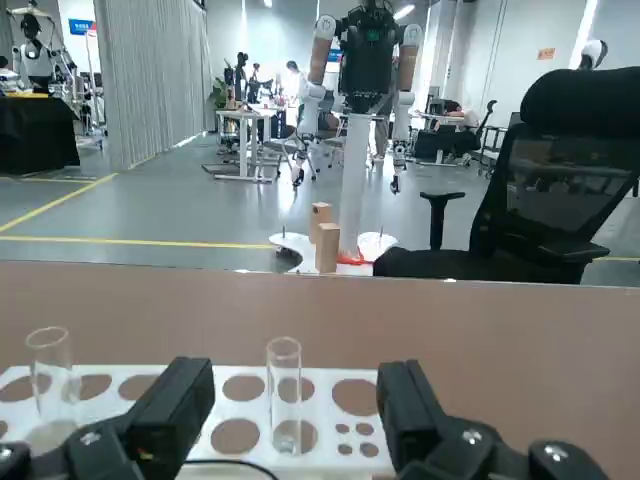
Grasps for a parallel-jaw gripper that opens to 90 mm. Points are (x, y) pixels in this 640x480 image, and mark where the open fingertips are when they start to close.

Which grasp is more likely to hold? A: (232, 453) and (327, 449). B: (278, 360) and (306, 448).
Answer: B

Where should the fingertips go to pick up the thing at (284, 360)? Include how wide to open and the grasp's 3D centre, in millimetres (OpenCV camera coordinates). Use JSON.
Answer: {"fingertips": [[241, 399], [323, 400]], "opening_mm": 38, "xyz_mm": [-19, 72, 178]}

